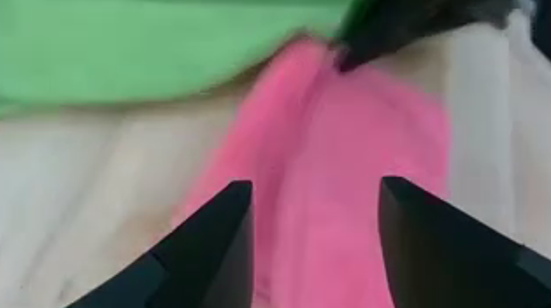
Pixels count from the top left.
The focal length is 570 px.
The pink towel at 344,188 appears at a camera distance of 278 millimeters.
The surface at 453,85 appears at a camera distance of 359 millimeters.
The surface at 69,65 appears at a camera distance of 291 millimeters.
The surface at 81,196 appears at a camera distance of 276 millimeters.
